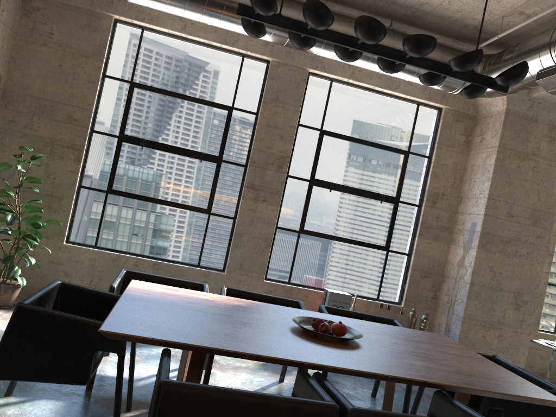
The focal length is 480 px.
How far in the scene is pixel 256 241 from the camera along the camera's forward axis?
560 centimetres

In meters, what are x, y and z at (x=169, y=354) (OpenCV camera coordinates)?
(-0.48, 0.64, 2.11)

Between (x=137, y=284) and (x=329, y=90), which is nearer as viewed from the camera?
(x=137, y=284)

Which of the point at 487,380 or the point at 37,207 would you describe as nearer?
the point at 487,380

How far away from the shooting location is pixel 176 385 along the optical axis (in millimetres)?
1735

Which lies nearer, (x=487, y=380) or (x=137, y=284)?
(x=487, y=380)

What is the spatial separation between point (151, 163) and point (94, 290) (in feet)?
8.76

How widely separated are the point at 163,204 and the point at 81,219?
0.90m

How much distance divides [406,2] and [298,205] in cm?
247

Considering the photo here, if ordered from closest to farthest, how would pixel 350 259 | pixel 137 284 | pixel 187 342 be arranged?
pixel 187 342, pixel 137 284, pixel 350 259

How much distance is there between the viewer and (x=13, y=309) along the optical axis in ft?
15.1

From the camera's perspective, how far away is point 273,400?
1.80m

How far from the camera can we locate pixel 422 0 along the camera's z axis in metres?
4.79

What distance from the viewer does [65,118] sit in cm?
518

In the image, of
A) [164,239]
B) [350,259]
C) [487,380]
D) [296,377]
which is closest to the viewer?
[296,377]

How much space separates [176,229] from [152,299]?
105 inches

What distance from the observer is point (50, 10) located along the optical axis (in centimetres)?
513

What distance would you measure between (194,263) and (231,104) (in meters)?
1.89

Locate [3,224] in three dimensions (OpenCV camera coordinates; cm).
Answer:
(-291, 17, 510)

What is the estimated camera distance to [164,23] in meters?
5.29

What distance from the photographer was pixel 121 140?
17.6ft

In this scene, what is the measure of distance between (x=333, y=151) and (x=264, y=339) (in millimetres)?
3659

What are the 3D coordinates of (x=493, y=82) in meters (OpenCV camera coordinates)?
(1.39, -0.81, 3.10)
